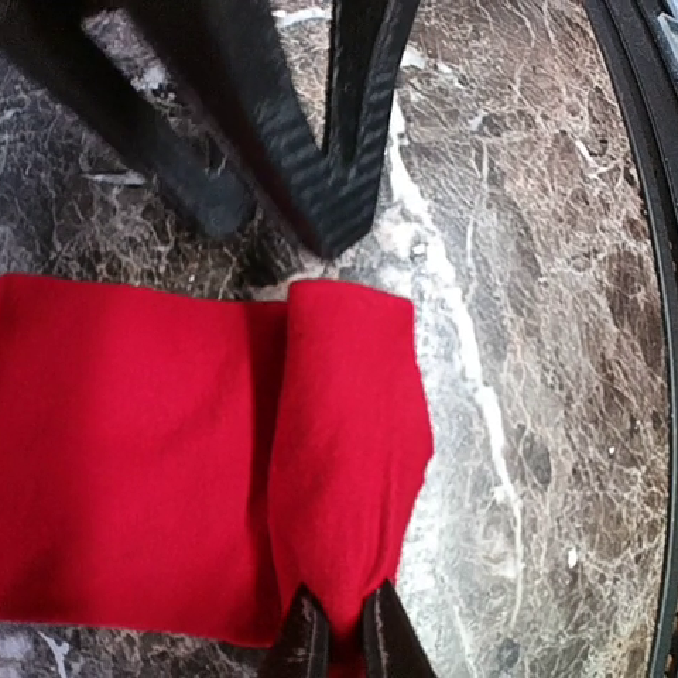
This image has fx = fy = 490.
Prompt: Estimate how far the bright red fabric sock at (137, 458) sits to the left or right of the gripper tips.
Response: Left by 1.8 inches.

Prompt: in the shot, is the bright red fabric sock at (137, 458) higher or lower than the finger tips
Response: Higher.

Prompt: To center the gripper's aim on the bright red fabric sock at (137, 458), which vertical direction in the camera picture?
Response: Up.

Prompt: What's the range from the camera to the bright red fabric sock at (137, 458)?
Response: Around 3.8 inches.

